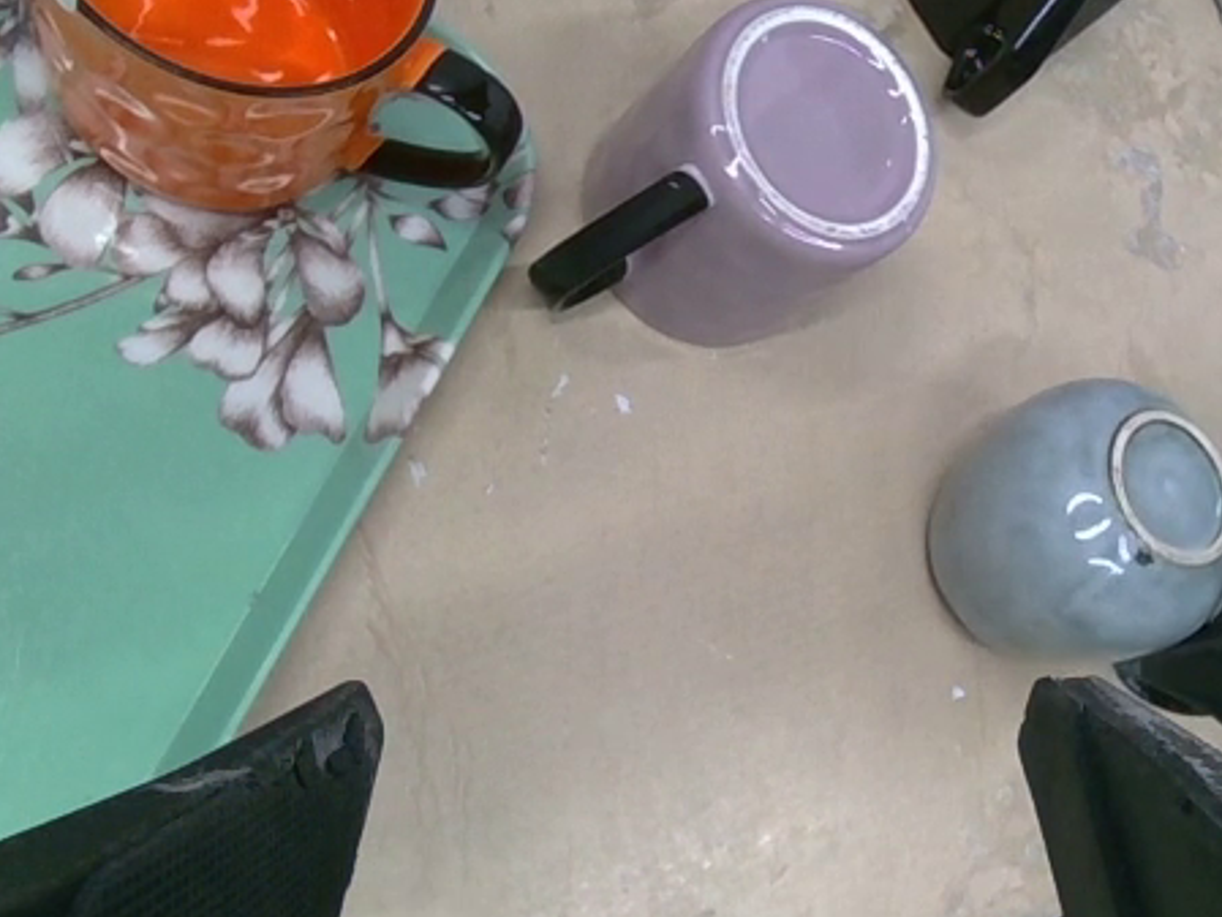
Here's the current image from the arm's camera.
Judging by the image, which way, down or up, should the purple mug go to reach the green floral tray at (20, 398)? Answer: Down
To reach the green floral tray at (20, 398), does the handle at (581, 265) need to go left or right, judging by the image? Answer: Left
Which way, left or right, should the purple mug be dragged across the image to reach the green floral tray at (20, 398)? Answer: Left
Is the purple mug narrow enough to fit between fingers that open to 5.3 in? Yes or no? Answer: Yes
